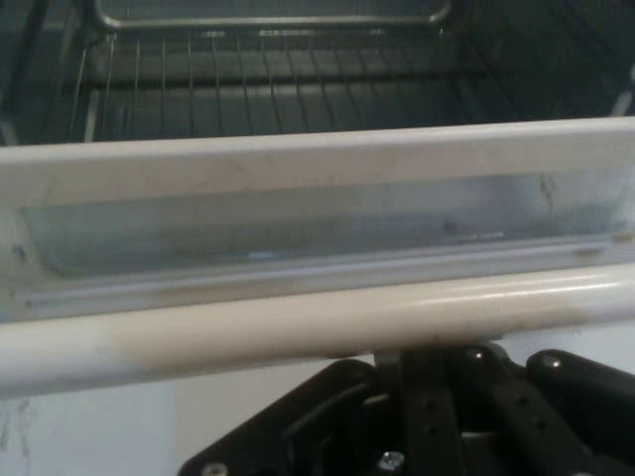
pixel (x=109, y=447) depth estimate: 34.9 centimetres
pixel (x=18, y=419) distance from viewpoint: 35.6 centimetres
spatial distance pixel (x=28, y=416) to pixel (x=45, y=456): 2.8 centimetres
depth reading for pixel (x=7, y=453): 34.4 centimetres
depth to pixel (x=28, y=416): 35.7 centimetres
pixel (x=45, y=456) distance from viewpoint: 34.3 centimetres
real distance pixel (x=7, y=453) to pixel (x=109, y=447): 5.7 centimetres
